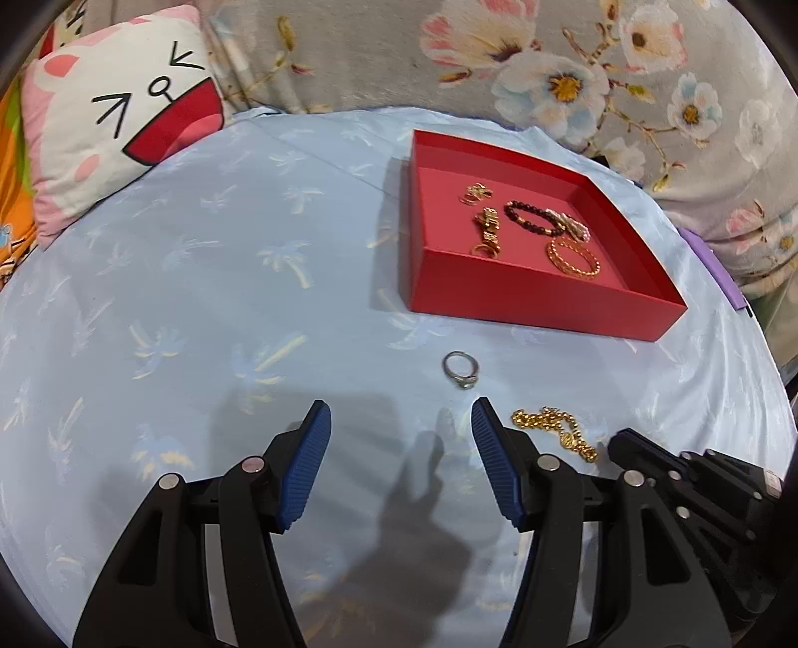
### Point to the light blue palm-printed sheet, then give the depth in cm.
(209, 278), 18.3 centimeters

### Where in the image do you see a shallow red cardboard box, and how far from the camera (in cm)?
(538, 304), 18.1 centimeters

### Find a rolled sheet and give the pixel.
I can't spot any rolled sheet.

